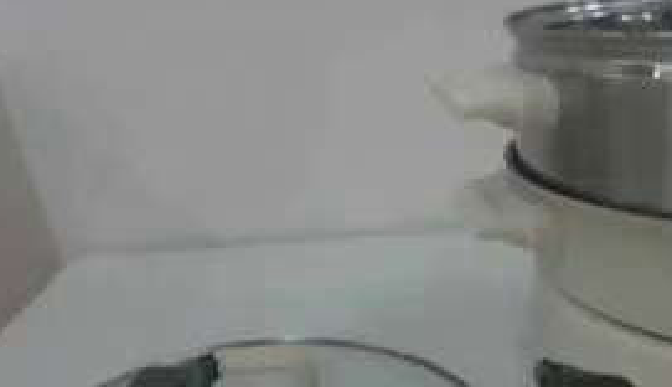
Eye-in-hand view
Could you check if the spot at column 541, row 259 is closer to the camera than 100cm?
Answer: Yes
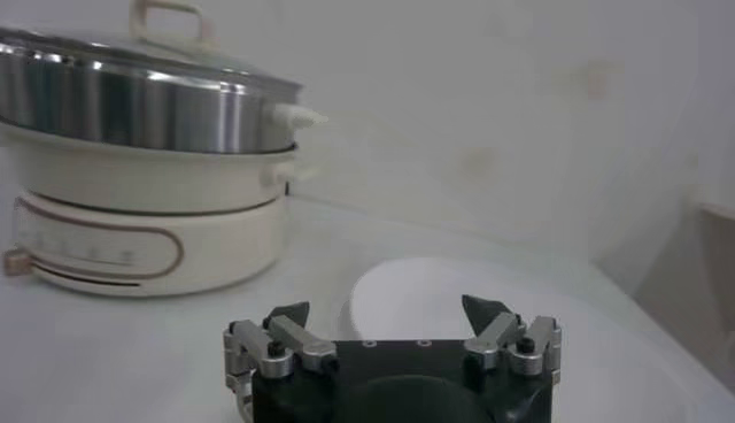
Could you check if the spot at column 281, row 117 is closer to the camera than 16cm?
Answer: No
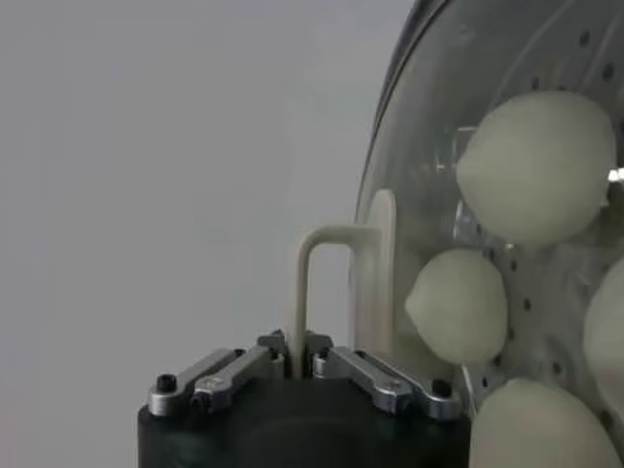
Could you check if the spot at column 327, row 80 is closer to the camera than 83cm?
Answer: Yes
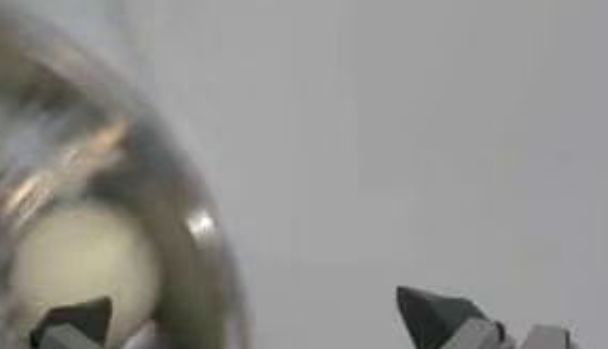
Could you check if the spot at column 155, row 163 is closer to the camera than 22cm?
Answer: No
